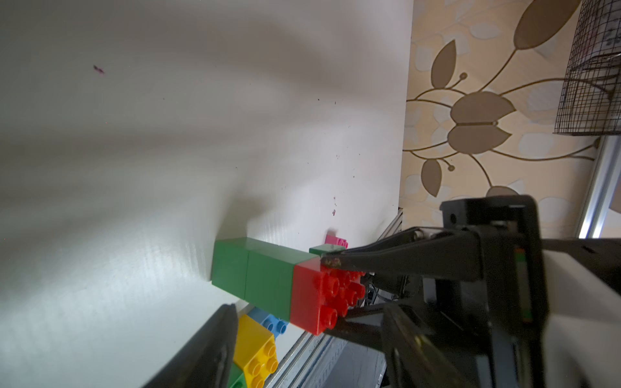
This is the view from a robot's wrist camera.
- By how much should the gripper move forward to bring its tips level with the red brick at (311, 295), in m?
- 0.025 m
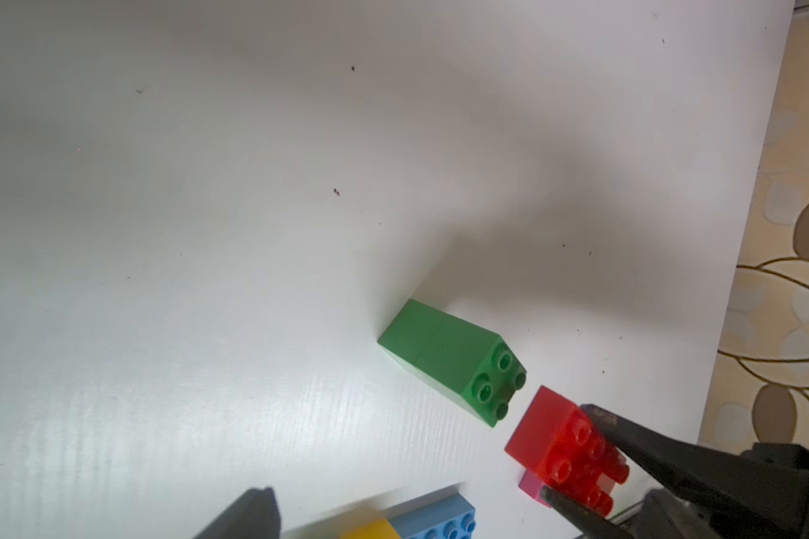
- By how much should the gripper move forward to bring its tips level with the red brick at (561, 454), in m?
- 0.066 m
